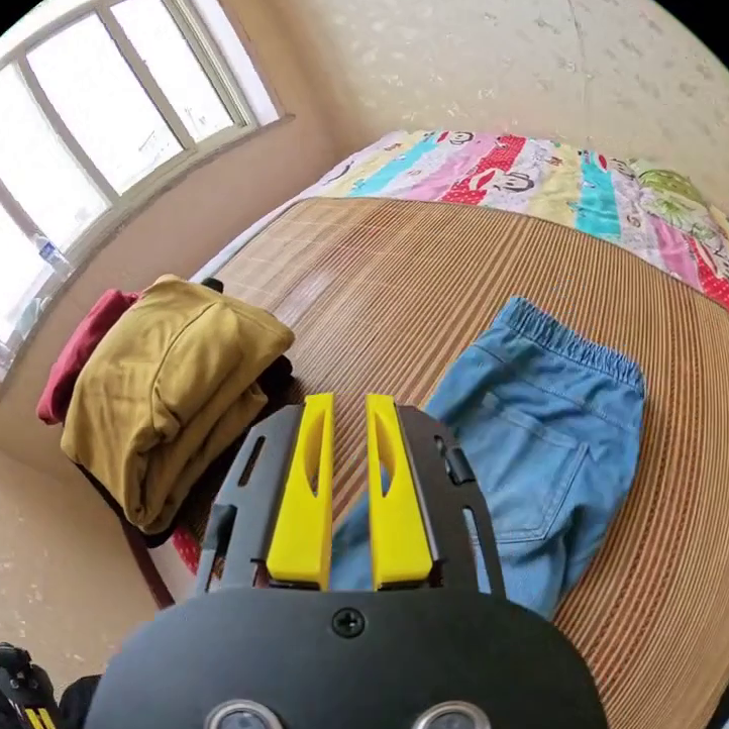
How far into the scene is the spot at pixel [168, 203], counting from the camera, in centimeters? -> 93.2 cm
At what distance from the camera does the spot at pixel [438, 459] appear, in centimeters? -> 8.4 cm
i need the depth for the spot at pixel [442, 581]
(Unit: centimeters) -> 5.1 cm
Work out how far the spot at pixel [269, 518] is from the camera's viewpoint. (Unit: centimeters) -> 6.3 cm
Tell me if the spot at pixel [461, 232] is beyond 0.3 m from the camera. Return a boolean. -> True
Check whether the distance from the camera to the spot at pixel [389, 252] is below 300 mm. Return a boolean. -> False
